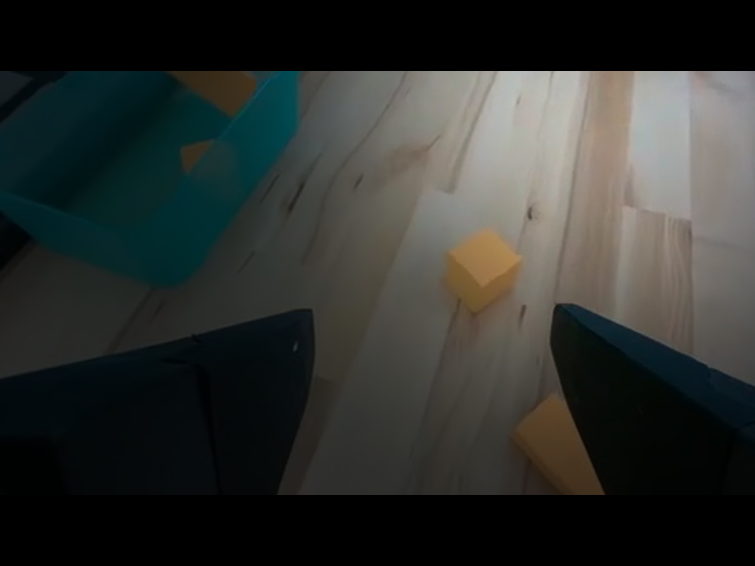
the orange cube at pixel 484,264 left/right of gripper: right
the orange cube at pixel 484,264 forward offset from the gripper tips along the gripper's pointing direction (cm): 16
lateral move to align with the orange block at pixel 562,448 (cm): right by 7
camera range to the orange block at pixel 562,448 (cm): 23
